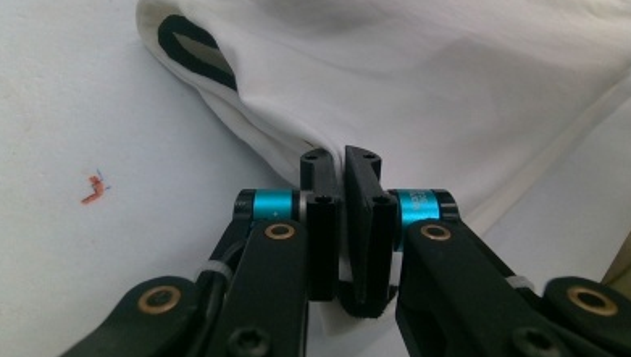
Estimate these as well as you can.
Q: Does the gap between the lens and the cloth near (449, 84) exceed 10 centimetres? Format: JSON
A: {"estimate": true}
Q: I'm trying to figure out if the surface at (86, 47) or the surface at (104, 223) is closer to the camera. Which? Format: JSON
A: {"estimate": "surface at (104, 223)"}
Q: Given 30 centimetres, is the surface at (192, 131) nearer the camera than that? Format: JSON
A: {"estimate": true}
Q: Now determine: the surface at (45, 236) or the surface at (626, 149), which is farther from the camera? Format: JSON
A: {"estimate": "surface at (626, 149)"}
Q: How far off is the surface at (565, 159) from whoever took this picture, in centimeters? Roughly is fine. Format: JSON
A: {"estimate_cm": 19}
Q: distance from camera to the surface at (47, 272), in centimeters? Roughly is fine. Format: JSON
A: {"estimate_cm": 11}
